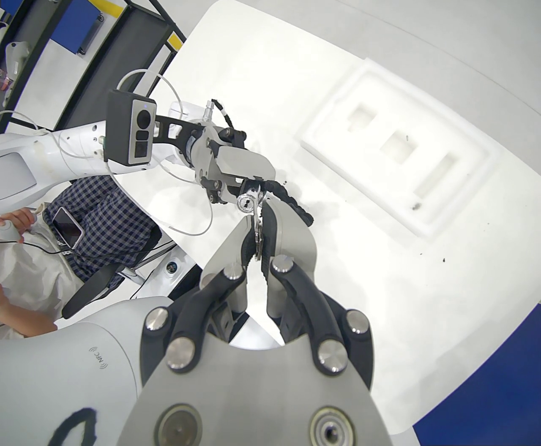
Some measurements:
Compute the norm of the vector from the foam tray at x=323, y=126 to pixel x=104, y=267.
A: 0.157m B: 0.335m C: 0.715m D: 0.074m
C
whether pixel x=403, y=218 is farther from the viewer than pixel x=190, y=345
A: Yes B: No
A
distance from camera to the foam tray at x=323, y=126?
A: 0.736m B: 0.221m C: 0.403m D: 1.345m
C
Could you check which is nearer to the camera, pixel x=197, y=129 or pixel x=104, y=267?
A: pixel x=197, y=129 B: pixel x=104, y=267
A
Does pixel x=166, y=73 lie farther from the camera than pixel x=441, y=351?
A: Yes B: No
A
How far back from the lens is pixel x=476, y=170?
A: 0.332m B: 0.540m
A
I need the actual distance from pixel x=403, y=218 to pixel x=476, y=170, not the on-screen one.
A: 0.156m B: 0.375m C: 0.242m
A
